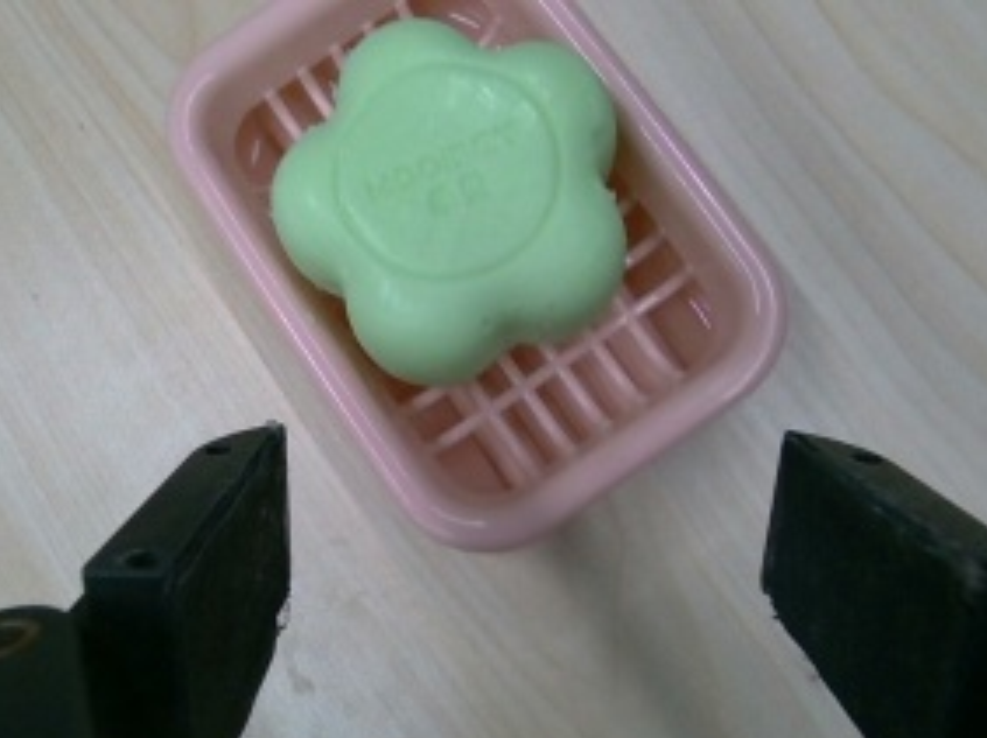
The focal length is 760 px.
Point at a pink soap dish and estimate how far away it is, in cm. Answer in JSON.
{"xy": [498, 449], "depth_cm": 16.6}
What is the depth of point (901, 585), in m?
0.074
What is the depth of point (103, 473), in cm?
18.4
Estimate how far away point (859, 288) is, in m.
0.171
